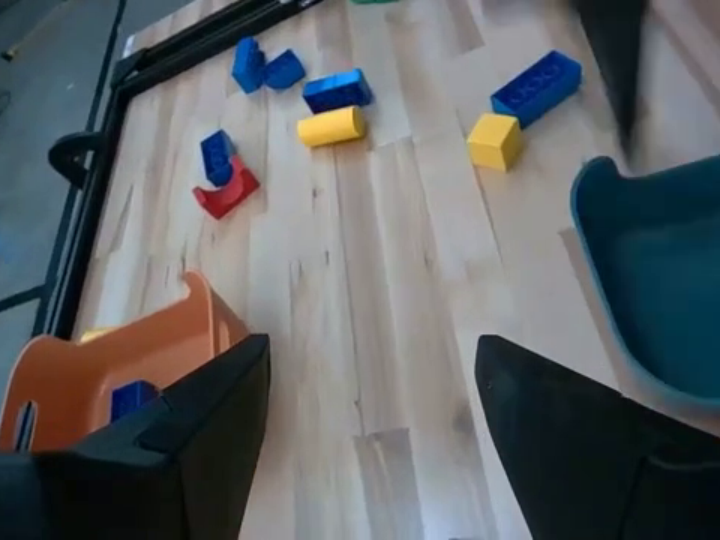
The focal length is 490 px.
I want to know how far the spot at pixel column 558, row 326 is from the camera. 32.6 cm
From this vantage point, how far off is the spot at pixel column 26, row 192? 258.7 cm
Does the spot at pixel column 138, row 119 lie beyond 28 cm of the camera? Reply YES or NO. YES
